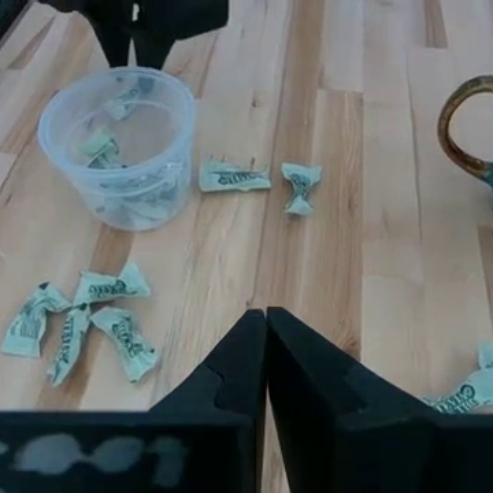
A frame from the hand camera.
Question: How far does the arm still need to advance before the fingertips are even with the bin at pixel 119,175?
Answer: The remaining forward travel before the fingers are even with the bin at pixel 119,175 is 7.1 inches.

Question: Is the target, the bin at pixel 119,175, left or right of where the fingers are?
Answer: For alignment with the bin at pixel 119,175, the direction of travel is left.

